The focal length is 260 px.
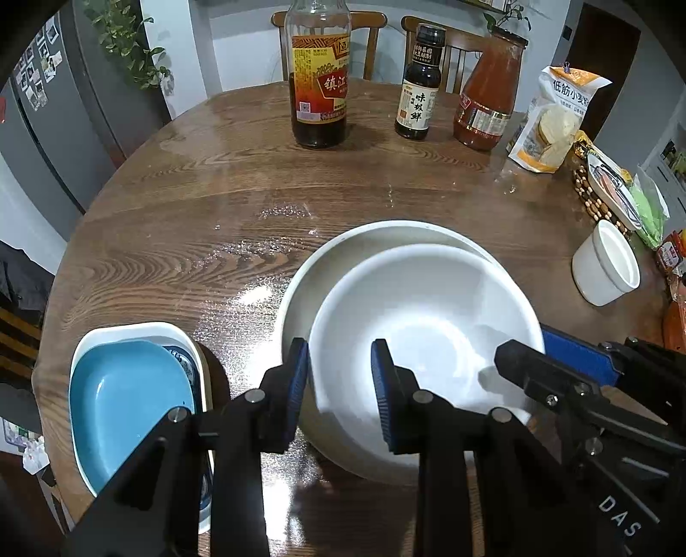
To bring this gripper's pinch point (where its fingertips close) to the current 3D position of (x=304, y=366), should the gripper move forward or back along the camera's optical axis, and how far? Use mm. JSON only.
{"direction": "back", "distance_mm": 27}

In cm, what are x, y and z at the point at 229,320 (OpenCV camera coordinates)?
(-8.4, 2.9, 17.8)

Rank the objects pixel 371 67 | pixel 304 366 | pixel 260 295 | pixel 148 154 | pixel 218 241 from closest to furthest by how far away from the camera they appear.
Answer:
pixel 304 366 < pixel 260 295 < pixel 218 241 < pixel 148 154 < pixel 371 67

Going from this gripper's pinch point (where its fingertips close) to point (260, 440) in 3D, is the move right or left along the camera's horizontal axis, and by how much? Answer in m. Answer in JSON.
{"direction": "left", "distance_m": 0.025}

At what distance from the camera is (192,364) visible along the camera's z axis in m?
0.138

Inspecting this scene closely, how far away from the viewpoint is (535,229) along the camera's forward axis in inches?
9.40

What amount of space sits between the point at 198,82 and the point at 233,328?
4.078 feet

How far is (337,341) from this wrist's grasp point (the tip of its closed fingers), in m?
0.007

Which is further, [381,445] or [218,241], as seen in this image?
[218,241]

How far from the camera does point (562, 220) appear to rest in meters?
0.253

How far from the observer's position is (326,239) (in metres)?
0.215

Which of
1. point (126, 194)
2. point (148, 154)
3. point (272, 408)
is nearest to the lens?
point (272, 408)

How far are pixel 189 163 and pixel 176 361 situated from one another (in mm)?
258

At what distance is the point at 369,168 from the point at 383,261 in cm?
17.1

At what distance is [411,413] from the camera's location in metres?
0.074

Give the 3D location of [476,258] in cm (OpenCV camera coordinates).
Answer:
(7.0, -1.2, 12.8)

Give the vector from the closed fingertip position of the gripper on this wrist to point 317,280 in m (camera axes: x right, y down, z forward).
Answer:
(-0.014, -0.035, 0.010)

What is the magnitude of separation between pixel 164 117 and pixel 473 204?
1.403 metres

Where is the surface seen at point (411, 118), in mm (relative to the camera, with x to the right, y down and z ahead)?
(82, -198, 269)

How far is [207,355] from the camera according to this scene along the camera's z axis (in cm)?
16.4

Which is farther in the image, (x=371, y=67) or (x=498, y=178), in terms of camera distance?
(x=371, y=67)

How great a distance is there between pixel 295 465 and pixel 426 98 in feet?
1.206

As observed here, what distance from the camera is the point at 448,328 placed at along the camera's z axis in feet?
0.476

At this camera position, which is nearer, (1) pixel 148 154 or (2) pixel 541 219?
(2) pixel 541 219

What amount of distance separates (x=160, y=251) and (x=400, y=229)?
0.214m

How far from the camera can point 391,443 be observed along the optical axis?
0.219 ft

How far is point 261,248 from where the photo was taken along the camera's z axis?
208 mm
